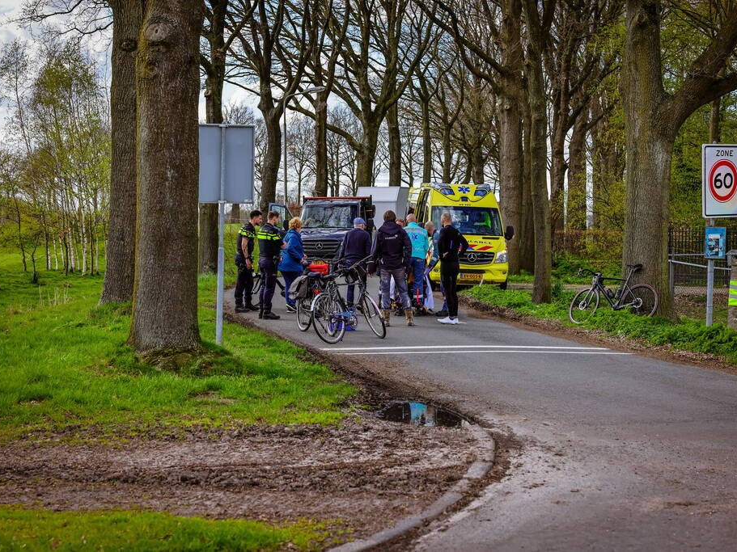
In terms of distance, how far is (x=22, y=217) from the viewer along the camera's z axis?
133 ft

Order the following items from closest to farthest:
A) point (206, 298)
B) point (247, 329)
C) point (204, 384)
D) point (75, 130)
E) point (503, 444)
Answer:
1. point (503, 444)
2. point (204, 384)
3. point (247, 329)
4. point (206, 298)
5. point (75, 130)

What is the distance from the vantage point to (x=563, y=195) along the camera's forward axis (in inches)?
1346

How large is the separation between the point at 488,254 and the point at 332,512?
1866cm

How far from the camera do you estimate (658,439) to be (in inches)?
277

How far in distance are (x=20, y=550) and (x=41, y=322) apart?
38.3ft

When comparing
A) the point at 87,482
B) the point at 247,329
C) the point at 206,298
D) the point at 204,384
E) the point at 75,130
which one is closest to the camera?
the point at 87,482

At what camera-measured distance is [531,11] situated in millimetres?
18126

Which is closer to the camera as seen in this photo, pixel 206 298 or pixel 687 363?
pixel 687 363

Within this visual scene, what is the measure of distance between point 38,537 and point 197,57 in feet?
22.1

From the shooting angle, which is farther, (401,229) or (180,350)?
(401,229)

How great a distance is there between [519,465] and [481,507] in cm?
108

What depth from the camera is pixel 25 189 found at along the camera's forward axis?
134 ft

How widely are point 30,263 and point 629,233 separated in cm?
4885

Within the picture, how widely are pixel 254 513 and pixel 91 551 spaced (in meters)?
1.08

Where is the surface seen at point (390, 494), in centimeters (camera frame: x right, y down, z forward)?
(14, 144, 552)

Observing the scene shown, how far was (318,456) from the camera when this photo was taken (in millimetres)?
6414

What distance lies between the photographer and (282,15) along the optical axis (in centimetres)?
2541

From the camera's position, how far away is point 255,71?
1360 inches

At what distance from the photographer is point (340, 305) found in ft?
44.7

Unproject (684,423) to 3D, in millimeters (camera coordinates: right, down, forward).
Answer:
(2901, 1358, 7647)

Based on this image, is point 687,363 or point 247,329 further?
point 247,329

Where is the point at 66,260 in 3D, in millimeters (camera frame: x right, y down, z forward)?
(-17333, -883, 48216)
